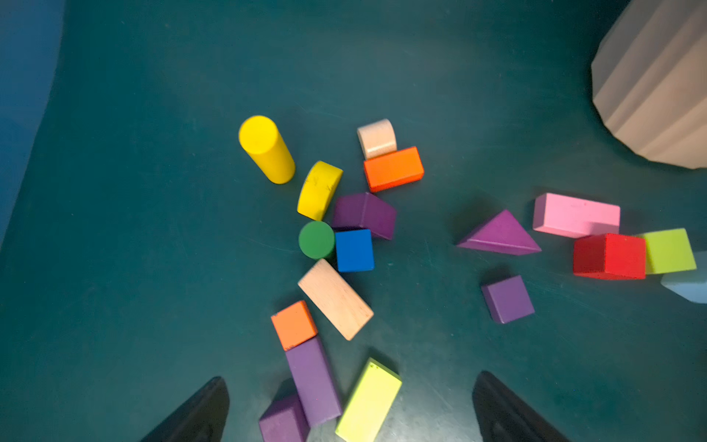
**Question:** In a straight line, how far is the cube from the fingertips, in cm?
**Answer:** Distance from the fingertips to the cube: 17.0 cm.

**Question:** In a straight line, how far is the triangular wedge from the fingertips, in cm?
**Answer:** Distance from the fingertips to the triangular wedge: 16.7 cm.

